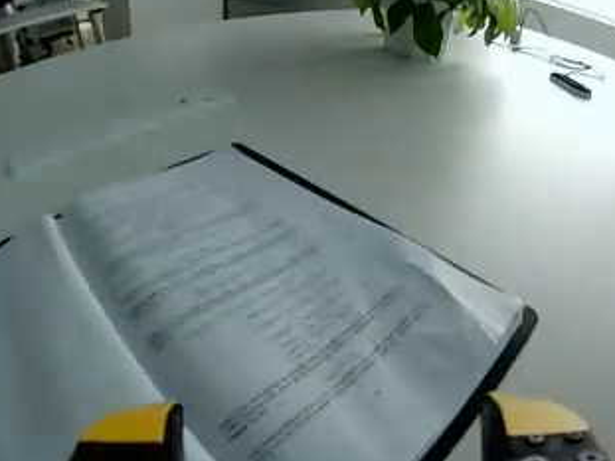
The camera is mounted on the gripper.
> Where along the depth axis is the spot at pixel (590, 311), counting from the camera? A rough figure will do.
238 mm
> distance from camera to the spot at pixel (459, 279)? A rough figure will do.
249 mm
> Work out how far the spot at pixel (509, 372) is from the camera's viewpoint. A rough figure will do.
205 mm
